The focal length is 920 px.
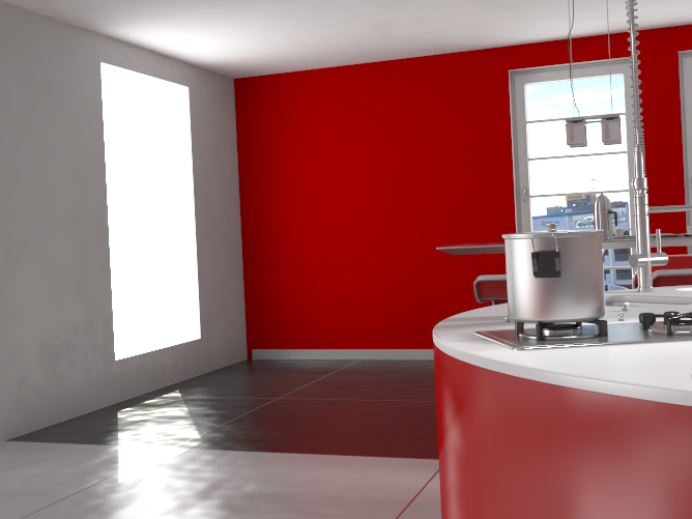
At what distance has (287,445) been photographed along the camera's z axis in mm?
4875

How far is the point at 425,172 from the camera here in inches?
311

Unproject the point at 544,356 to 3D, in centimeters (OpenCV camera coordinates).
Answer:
(33, 16, 154)

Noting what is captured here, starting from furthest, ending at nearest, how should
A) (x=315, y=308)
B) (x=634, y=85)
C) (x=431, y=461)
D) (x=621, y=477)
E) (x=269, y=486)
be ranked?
(x=315, y=308) > (x=431, y=461) > (x=269, y=486) > (x=634, y=85) > (x=621, y=477)

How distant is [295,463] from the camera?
14.7ft

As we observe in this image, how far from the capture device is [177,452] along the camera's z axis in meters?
4.83

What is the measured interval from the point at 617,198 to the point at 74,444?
4701 mm

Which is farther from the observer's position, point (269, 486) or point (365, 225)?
point (365, 225)

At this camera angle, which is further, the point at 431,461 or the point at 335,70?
the point at 335,70

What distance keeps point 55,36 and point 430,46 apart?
120 inches

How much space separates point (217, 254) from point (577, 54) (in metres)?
3.43

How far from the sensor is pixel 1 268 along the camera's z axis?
5292 millimetres

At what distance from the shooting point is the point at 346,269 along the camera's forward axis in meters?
8.16

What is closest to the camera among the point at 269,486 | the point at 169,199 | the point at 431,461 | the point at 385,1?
the point at 269,486

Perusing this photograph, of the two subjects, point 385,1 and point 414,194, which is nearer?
point 385,1

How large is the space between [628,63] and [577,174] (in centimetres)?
96

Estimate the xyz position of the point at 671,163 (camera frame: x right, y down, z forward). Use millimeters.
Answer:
(2534, -753, 7281)

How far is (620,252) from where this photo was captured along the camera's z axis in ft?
24.8

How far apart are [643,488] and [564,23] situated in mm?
6145

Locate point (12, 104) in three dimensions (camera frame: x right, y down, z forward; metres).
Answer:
(-2.01, -0.94, 5.43)

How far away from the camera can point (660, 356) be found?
1.48 m

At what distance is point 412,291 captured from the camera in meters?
7.97

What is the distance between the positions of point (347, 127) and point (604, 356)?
6.73 m
